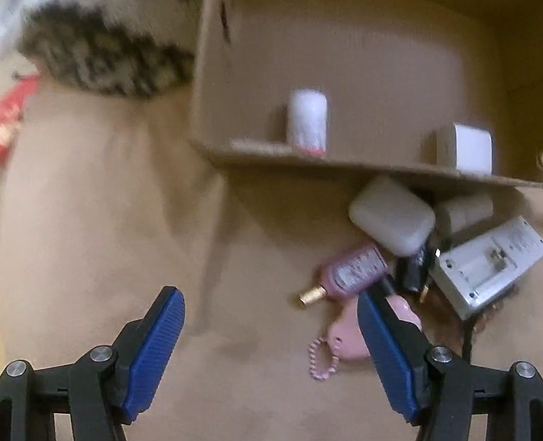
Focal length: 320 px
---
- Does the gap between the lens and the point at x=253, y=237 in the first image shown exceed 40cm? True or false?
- false
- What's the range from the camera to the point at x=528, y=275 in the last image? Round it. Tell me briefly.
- Looks like 21cm.
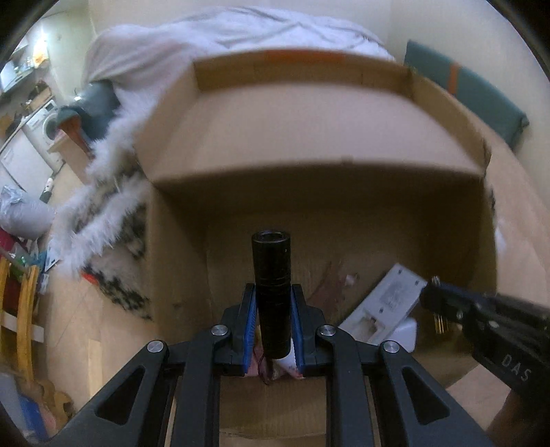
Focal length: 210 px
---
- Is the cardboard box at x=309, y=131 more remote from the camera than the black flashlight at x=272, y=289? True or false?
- true
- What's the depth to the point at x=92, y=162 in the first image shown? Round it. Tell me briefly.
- That's 20cm.
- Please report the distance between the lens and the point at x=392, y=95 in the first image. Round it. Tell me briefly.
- Around 22cm.
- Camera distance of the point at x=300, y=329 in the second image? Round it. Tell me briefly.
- 8cm or so.
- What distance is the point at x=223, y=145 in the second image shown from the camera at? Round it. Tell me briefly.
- The point at x=223, y=145 in the second image shown sits about 14cm away.
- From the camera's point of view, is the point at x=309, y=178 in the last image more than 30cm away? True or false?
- false
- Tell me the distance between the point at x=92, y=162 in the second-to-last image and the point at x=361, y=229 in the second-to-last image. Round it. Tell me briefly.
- It's about 20cm.
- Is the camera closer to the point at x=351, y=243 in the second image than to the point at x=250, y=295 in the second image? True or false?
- false
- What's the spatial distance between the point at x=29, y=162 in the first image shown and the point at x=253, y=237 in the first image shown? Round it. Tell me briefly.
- roughly 19cm
